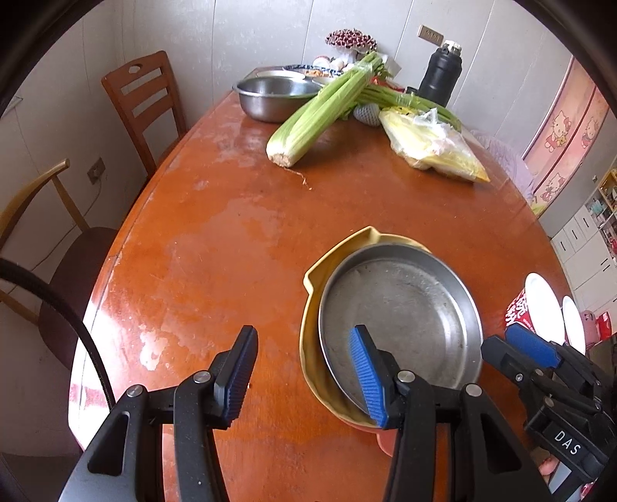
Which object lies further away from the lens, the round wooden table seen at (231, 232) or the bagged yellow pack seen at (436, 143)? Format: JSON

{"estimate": "bagged yellow pack"}

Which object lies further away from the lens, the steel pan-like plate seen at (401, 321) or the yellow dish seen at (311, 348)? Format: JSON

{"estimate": "steel pan-like plate"}

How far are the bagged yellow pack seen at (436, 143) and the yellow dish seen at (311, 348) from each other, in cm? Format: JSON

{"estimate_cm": 35}

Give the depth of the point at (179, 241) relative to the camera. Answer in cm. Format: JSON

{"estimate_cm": 21}

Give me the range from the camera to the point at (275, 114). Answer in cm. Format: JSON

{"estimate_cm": 33}

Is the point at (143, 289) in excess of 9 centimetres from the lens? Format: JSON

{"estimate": true}

